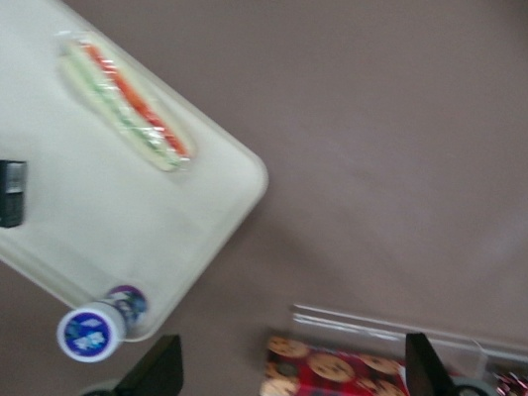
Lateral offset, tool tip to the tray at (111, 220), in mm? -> left 233
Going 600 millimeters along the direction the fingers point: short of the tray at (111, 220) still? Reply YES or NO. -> NO.
